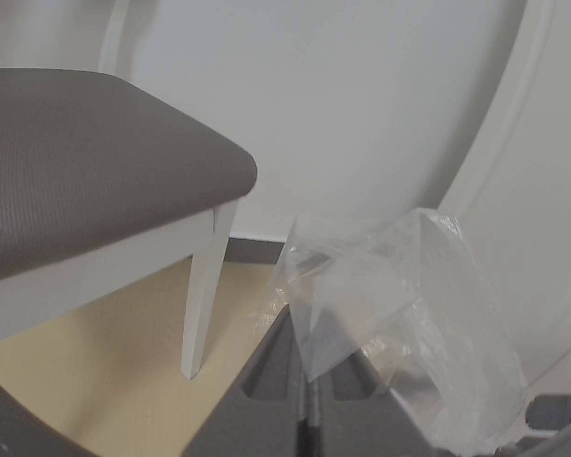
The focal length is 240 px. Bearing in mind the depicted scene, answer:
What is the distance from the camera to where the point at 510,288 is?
338mm

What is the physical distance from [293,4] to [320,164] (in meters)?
0.379

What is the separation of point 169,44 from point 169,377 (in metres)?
0.621

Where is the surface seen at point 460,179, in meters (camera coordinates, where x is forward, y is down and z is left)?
(0.439, -0.093, -0.378)

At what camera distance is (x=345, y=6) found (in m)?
0.362

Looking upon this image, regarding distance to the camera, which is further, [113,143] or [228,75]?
[228,75]

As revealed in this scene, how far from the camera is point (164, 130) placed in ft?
0.558

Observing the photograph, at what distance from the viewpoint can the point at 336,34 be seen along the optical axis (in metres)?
0.402

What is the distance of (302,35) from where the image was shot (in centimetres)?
39.3

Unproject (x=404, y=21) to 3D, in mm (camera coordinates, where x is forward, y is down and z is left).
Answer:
(397, -479, -278)

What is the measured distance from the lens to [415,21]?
400mm

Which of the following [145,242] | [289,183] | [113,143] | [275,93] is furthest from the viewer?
[289,183]

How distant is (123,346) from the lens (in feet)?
1.361

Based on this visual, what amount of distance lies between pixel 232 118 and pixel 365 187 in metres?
0.430

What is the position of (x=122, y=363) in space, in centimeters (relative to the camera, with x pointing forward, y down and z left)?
(38.8, 26.1, 30.2)

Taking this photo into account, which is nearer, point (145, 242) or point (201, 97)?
point (145, 242)

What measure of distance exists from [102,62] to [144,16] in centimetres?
11.6

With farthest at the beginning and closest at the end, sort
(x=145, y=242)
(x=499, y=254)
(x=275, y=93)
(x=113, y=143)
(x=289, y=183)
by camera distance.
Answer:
1. (x=289, y=183)
2. (x=275, y=93)
3. (x=499, y=254)
4. (x=145, y=242)
5. (x=113, y=143)

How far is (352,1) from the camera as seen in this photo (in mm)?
357

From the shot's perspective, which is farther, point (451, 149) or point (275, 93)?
point (451, 149)

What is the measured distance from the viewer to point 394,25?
40.3 cm

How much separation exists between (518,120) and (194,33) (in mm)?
652

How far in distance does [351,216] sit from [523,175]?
0.495 meters
